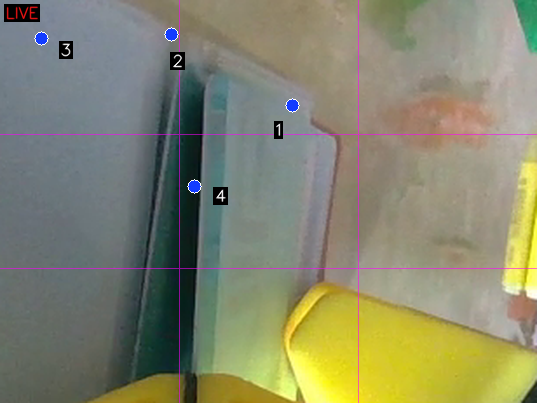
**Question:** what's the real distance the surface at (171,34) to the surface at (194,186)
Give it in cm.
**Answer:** 2.6 centimeters or so.

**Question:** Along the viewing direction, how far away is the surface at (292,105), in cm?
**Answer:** Roughly 13.0 centimeters from the viewpoint.

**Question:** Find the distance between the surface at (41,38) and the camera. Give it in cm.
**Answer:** The depth is 8.4 centimeters.

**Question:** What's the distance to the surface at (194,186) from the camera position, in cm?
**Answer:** Close to 11.7 centimeters.

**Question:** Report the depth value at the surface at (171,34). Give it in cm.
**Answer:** Roughly 11.4 centimeters from the viewpoint.

